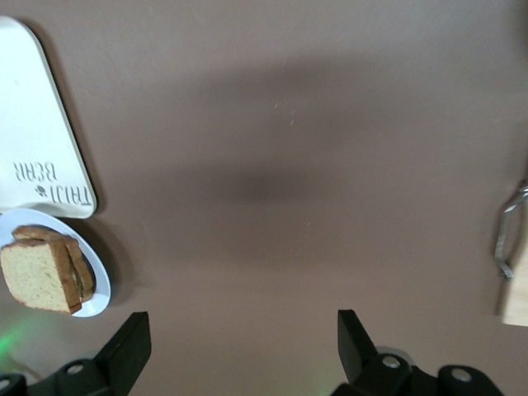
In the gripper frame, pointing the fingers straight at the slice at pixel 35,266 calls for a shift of 12.8 in left and 2.9 in down.
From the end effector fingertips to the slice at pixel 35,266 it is 17.5 in.
